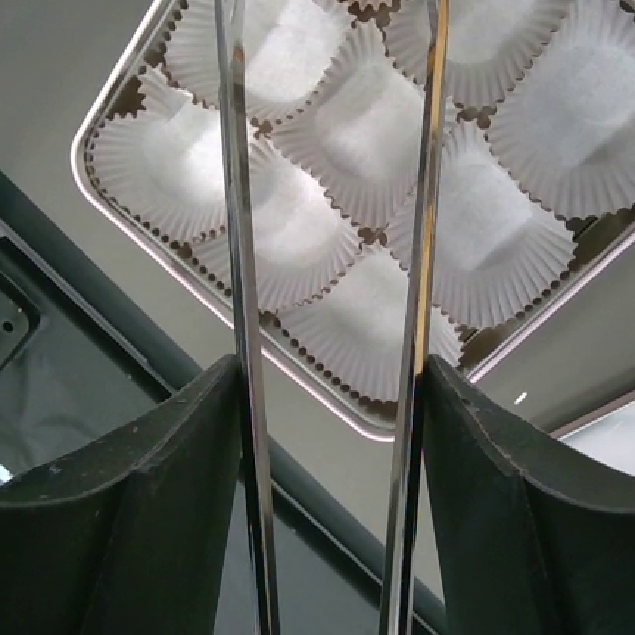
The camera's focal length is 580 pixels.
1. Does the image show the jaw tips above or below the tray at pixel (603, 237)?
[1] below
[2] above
[1]
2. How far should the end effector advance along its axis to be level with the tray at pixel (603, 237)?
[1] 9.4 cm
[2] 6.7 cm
[2]
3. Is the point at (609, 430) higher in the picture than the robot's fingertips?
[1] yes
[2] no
[2]
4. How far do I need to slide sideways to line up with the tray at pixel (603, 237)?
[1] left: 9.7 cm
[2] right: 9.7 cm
[2]
